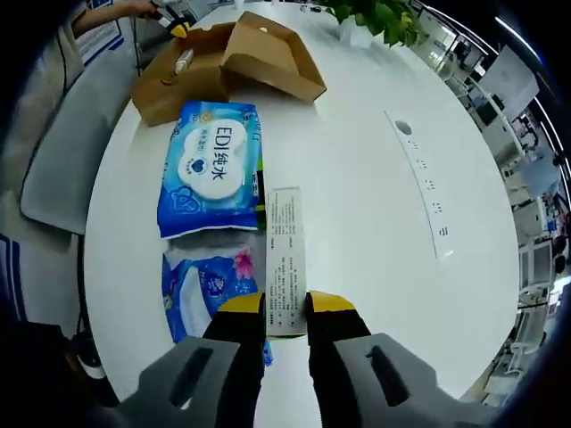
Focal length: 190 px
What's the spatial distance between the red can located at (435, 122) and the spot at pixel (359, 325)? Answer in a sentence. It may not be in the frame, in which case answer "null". null
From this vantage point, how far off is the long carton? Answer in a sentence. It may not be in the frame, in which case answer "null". The camera is 0.123 metres from the long carton.
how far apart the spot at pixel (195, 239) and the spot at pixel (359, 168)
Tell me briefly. Close to 0.233 metres.
